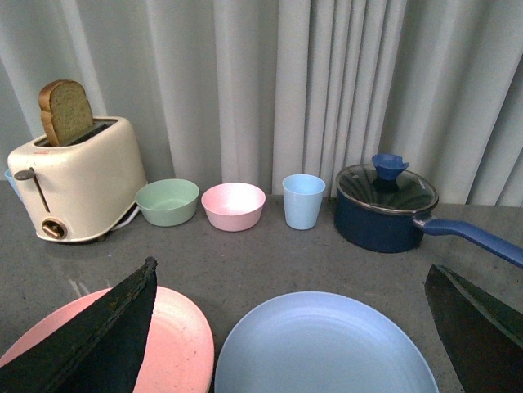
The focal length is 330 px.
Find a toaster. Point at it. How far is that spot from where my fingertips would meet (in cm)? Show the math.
Where the fingertips would meet: at (287, 273), depth ≈ 10.0 cm
Toaster: at (78, 187), depth ≈ 49.0 cm
Forward = object depth - fingertip depth = 49.0 - 10.0 = 39.0 cm
Right of the fingertips ≈ -28.6 cm
Down from the fingertips ≈ -4.2 cm
Straight-line distance = √(forward² + right² + down²) = √(39.0² + (-28.6)² + (-4.2)²) = 48.5 cm
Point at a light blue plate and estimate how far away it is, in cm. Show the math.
Pixel: (304, 341)
Edge pixels: (225, 342), (412, 342)
Apparent span = 412 - 225 = 187 px
True span ≈ 21.0 cm
Distance from the camera = focal length × true span / apparent span = 330 × 21.0 / 187 = 37.1 cm
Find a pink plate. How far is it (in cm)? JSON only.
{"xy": [178, 360], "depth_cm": 36.2}
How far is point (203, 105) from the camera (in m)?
0.639
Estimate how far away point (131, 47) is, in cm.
59.7
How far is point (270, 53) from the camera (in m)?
0.576
